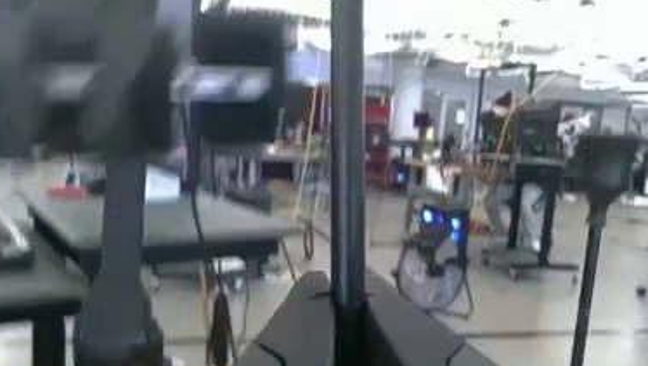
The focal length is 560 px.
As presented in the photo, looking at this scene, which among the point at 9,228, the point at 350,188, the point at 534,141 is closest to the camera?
the point at 350,188

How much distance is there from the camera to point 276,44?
26.4 centimetres

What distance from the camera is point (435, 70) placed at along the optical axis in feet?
17.43

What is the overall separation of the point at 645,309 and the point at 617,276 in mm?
720

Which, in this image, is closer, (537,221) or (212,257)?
(212,257)

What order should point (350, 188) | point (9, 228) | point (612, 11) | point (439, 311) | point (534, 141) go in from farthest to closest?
point (612, 11) > point (534, 141) > point (439, 311) > point (9, 228) > point (350, 188)

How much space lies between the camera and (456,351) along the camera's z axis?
7.2 centimetres

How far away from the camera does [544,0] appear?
5.07 metres

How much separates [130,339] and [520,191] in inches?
179.21

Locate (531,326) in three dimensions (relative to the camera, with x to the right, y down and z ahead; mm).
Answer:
(1197, 839, 3340)

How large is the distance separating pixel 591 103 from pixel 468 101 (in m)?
1.06

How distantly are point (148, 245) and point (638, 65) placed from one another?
5.21 metres

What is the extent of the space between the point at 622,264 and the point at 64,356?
4.96 meters

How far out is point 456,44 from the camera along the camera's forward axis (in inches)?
206.73

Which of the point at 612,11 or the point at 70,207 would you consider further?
the point at 612,11

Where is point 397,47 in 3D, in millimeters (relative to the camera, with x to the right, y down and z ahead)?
(666, -1241, 5311)

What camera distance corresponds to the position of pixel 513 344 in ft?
10.16

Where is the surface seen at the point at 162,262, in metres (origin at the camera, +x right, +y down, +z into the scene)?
(-0.273, 0.134, 0.932)

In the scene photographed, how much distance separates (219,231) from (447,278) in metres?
2.71

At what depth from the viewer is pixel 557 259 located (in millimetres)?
4692

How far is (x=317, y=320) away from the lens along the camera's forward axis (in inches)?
3.23

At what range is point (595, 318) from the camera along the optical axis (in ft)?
11.69

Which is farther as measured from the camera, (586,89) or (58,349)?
(586,89)
